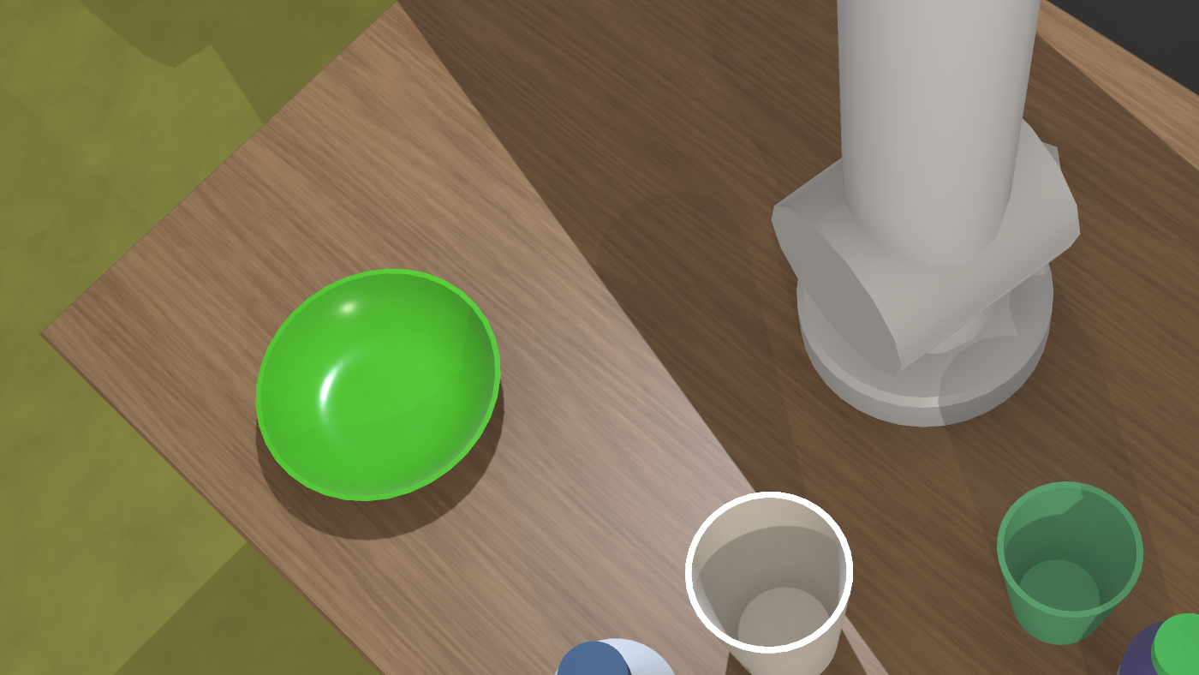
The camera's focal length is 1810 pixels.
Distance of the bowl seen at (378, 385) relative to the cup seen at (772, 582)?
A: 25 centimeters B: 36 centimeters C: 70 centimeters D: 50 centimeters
A

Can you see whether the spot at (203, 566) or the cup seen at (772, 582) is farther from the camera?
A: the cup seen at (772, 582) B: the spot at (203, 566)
B

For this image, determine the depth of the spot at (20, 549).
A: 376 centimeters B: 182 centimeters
B

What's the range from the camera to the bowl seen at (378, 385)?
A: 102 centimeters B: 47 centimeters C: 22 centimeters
A

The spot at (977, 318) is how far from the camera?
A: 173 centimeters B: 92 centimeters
B

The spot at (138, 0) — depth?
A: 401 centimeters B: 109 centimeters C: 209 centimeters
C

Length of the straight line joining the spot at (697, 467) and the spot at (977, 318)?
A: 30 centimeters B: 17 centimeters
B

